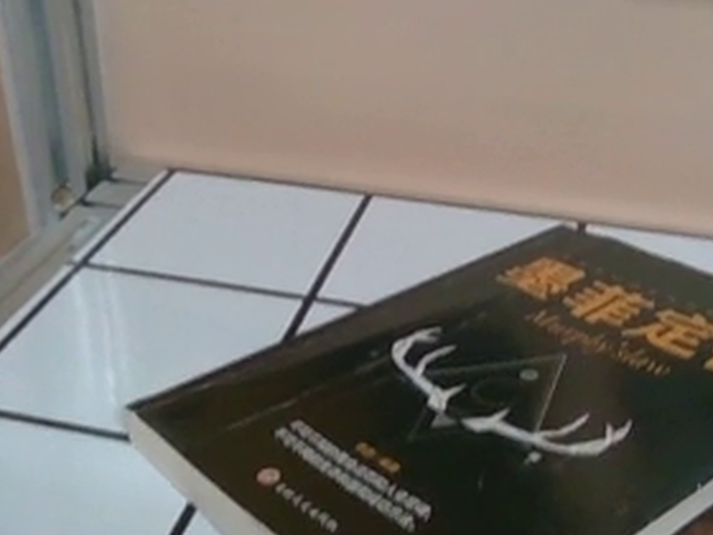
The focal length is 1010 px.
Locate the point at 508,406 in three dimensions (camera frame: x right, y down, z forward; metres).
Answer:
(0.046, 0.042, 0.304)

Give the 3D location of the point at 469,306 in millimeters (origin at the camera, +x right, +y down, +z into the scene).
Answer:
(40, 15, 359)

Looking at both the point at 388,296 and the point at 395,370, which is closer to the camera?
the point at 395,370

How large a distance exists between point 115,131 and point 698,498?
14.67 inches

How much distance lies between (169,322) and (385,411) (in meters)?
0.114

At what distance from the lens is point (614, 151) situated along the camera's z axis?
47.6cm

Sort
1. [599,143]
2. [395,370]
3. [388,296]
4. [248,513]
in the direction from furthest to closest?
[599,143]
[388,296]
[395,370]
[248,513]

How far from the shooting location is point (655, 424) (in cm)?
29.4

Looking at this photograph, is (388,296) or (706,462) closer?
(706,462)

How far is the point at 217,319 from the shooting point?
0.385 meters

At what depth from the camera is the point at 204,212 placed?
464 millimetres

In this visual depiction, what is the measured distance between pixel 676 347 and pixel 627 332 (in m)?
0.018

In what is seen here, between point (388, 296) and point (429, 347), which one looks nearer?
point (429, 347)

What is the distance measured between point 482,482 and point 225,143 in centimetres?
29.9

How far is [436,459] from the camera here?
0.925ft

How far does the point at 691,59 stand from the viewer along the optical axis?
0.452 meters

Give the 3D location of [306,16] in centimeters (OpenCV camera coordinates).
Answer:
(-2.3, -11.7, 48.9)

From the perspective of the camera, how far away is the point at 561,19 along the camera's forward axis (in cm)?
46.0

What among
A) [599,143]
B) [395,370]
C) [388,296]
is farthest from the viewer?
[599,143]

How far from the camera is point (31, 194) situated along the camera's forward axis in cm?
50.2

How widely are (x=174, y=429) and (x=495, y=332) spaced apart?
0.115 m

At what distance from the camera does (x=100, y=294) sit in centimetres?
40.1

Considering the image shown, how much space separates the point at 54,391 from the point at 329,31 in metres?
0.231
